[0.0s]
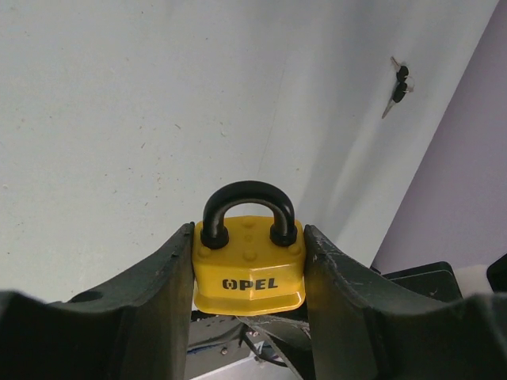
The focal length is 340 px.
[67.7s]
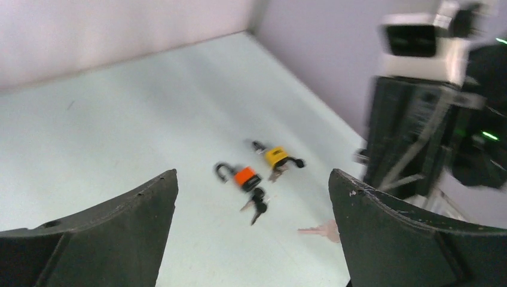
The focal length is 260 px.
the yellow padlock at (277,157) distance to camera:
58 cm.
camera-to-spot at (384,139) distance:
21 cm.
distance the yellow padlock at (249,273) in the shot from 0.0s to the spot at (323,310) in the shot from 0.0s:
4 cm.
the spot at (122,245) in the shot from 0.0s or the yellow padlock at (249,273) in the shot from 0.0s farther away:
The spot at (122,245) in the shot from 0.0s.
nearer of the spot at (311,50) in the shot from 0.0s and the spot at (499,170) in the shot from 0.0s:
The spot at (311,50) in the shot from 0.0s.
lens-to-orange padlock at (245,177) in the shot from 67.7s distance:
53 cm.
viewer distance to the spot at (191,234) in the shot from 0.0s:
13 cm.
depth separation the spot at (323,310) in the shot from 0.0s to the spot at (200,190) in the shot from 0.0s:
28 cm.
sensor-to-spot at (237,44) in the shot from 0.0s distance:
33 cm.
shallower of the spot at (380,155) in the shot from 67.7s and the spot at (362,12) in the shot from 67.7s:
The spot at (380,155) in the shot from 67.7s.
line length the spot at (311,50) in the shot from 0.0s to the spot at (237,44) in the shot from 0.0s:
10 cm.
